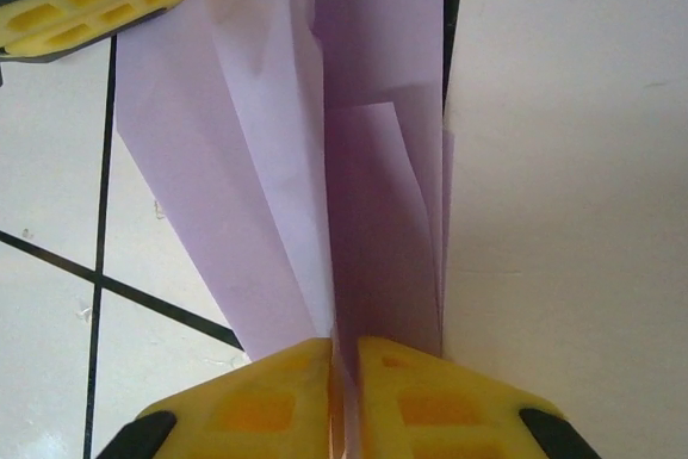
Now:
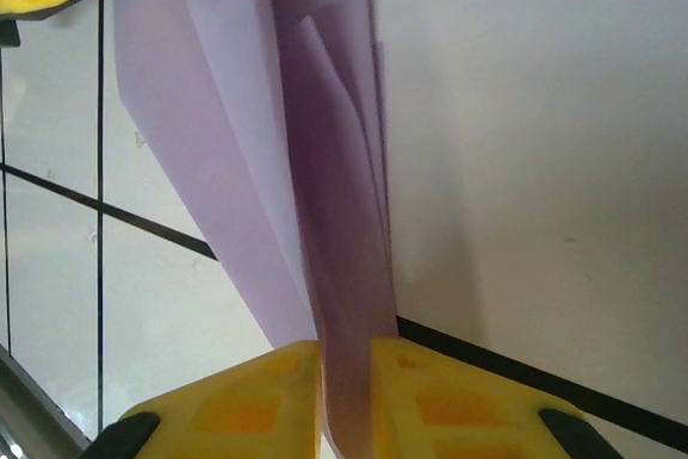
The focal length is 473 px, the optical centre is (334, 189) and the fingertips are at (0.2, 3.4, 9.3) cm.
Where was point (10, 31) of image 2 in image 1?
out of view
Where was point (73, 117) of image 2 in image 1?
[64, 172]
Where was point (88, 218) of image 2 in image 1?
[80, 291]
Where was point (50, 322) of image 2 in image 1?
[14, 406]
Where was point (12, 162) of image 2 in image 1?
out of view
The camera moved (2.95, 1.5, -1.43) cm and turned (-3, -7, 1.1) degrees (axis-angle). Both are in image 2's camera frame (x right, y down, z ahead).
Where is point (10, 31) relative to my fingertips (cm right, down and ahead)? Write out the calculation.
Same point in image 1: out of view, so can't triangulate
Estimated depth ≈ 15.6 cm
Right of the camera ≈ -10.9 cm
Down from the camera ≈ -5.3 cm
Offset = (right, down, depth) − fingertips = (-10.9, -5.3, 15.6) − (0.2, 3.4, 9.3) = (-11.1, -8.7, 6.3) cm
Between the fingers? no
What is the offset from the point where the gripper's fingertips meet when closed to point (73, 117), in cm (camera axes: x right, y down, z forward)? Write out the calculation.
Same point in image 1: (64, 172)
Lens distortion: small
Without the rotation = (64, 172) rotated by (3, 7, -1.1) degrees = (135, 153)
Disparity in x = 135 − 73 = 62 px
Pixels from centre = 135 − 334 = -199 px
Depth = (focal length × move right − pixels from centre × move ahead) ÷ disparity = (473 × 2.95 − (-199) × (-1.43)) ÷ 62 = (1395.35 − 284.57) ÷ 62 = 1110.78 ÷ 62 = 17.9 cm
Right of the camera = (x − centre x) × depth ÷ focal length = (73 − 334) × 17.9 ÷ 473 = -9.9 cm
Down from the camera = (y − centre y) × depth ÷ focal length = (117 − 189) × 17.9 ÷ 473 = -2.7 cm
Offset = (right, down, depth) − fingertips = (-9.9, -2.7, 17.9) − (0.2, 3.4, 9.3) = (-10.1, -6.1, 8.6) cm
Between the fingers? no
